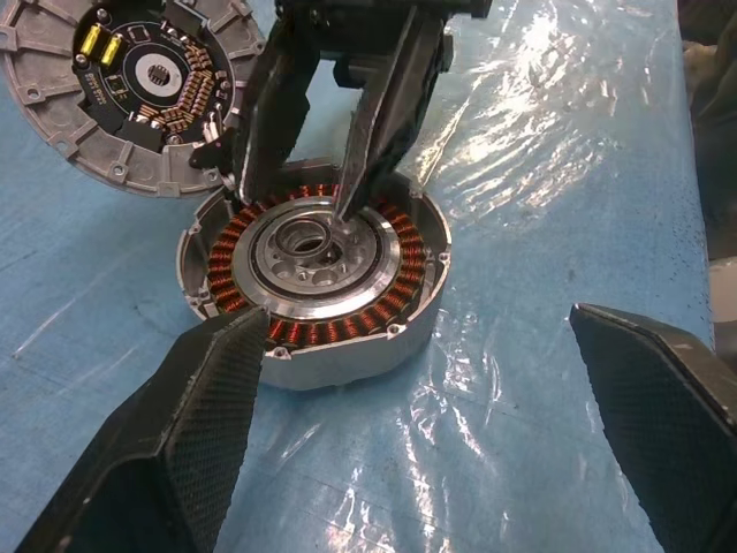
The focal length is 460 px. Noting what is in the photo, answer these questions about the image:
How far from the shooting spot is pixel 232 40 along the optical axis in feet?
0.582

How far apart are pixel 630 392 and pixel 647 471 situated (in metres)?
0.013

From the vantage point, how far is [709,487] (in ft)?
0.203

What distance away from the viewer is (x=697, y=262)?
207 millimetres

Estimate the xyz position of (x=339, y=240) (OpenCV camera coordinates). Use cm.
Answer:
(-1.1, -1.4, 16.4)

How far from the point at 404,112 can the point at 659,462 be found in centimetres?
11.7

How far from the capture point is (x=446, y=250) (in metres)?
0.157

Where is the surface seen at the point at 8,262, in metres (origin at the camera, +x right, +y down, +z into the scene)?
(-0.160, -0.008, 0.197)

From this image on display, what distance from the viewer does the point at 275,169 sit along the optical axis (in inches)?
6.70

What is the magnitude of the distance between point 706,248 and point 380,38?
0.600 ft

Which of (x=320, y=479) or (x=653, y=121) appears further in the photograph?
(x=653, y=121)

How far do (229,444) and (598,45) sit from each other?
16.02 inches

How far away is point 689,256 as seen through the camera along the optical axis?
209 millimetres

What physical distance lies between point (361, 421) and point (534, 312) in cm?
8.4

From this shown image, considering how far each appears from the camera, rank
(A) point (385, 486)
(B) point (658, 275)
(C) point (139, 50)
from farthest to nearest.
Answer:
(B) point (658, 275), (C) point (139, 50), (A) point (385, 486)

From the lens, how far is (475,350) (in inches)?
6.80

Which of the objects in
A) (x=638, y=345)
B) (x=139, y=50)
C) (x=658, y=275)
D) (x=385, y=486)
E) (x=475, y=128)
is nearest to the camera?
(x=638, y=345)

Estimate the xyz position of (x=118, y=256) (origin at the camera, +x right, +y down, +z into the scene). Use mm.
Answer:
(-111, -10, 197)

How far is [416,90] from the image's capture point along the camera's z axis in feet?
0.481

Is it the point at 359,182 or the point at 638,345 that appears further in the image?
the point at 359,182

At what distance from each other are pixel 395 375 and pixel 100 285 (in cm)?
12.9

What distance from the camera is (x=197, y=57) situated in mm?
172
